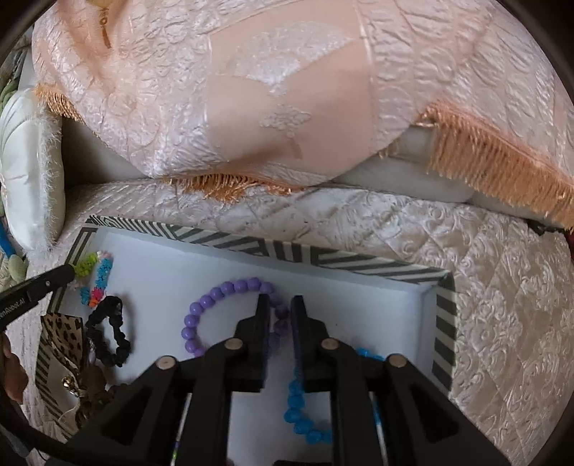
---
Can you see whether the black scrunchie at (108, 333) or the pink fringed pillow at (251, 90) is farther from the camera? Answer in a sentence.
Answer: Measured from the camera, the farther of the black scrunchie at (108, 333) and the pink fringed pillow at (251, 90) is the black scrunchie.
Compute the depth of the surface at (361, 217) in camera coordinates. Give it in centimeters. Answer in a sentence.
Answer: The surface at (361, 217) appears at a camera distance of 16.2 cm.
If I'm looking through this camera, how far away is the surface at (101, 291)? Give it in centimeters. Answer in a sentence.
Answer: The depth of the surface at (101, 291) is 16.1 cm.
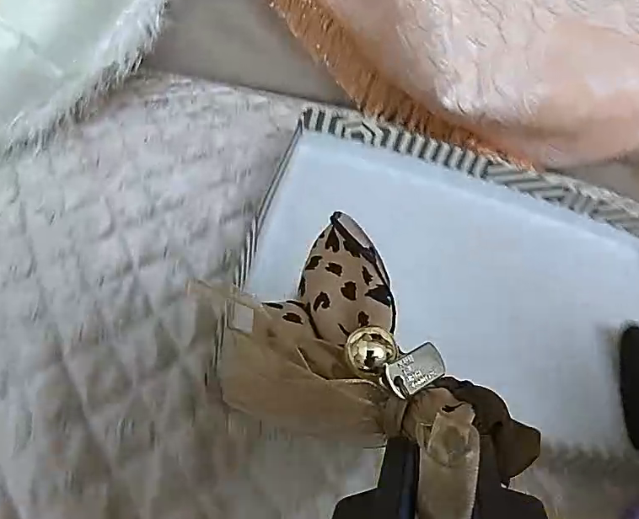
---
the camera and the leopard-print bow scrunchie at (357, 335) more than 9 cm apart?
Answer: yes
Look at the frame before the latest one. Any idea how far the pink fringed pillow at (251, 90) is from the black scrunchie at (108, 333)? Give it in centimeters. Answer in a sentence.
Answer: Between the pink fringed pillow at (251, 90) and the black scrunchie at (108, 333), the distance is 21.9 cm.
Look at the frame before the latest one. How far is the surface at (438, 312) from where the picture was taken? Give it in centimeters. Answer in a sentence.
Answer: The range from the camera to the surface at (438, 312) is 9.2 cm.
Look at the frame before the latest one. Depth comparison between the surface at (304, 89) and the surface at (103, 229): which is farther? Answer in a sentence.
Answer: As for the surface at (304, 89) and the surface at (103, 229), the farther away is the surface at (103, 229).
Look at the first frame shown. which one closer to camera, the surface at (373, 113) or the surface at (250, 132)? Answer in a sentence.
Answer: Of the two, the surface at (373, 113) and the surface at (250, 132), the one nearest the camera is the surface at (373, 113).
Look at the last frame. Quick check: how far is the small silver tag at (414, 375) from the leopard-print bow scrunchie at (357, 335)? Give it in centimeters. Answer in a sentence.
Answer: Measured in 3D, the distance from the small silver tag at (414, 375) to the leopard-print bow scrunchie at (357, 335) is 1.7 cm.
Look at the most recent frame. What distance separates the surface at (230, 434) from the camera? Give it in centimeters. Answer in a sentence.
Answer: The surface at (230, 434) lies at roughly 25.1 cm from the camera.
